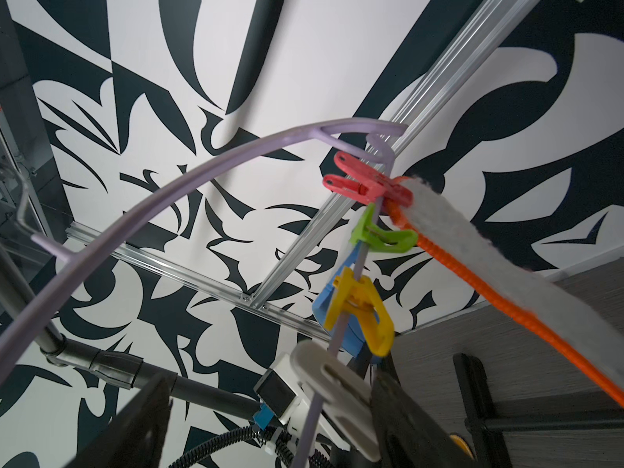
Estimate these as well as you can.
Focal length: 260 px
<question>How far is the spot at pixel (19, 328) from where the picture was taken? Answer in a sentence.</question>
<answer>Along the camera's viewing axis, the spot at pixel (19, 328) is 76 millimeters out.</answer>
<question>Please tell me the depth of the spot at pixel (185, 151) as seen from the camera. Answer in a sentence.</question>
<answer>The image puts the spot at pixel (185, 151) at a depth of 425 millimeters.</answer>
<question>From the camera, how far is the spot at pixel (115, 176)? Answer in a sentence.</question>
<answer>Seen from the camera, the spot at pixel (115, 176) lies at a depth of 472 millimeters.</answer>
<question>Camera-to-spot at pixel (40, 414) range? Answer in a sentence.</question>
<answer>Along the camera's viewing axis, the spot at pixel (40, 414) is 429 millimeters out.</answer>
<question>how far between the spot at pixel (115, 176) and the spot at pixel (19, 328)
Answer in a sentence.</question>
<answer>The straight-line distance between the spot at pixel (115, 176) and the spot at pixel (19, 328) is 511 millimeters.</answer>
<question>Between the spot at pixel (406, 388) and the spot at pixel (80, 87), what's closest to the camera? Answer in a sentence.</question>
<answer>Measured from the camera, the closer of the spot at pixel (406, 388) and the spot at pixel (80, 87) is the spot at pixel (80, 87).</answer>
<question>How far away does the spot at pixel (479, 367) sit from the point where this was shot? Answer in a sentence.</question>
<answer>The distance between the lens and the spot at pixel (479, 367) is 557 millimeters.</answer>
